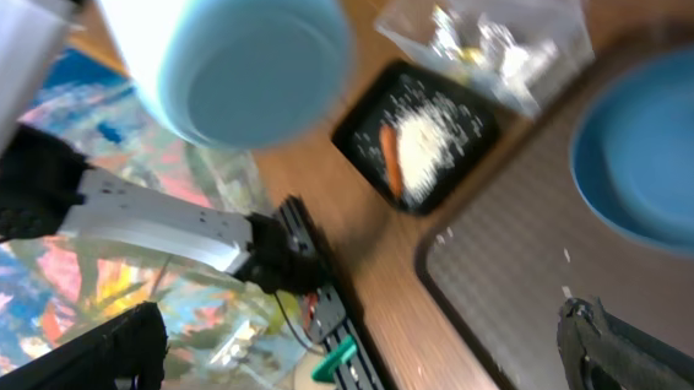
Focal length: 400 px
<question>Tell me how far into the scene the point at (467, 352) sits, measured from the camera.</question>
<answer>Approximately 17.0in.</answer>
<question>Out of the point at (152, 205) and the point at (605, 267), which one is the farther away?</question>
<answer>It would be the point at (152, 205).</answer>
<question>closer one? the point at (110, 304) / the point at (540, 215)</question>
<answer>the point at (540, 215)</answer>
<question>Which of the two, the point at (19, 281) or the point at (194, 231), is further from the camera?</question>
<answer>Probably the point at (19, 281).</answer>
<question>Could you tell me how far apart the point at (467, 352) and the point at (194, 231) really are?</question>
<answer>Roughly 13.3in.</answer>
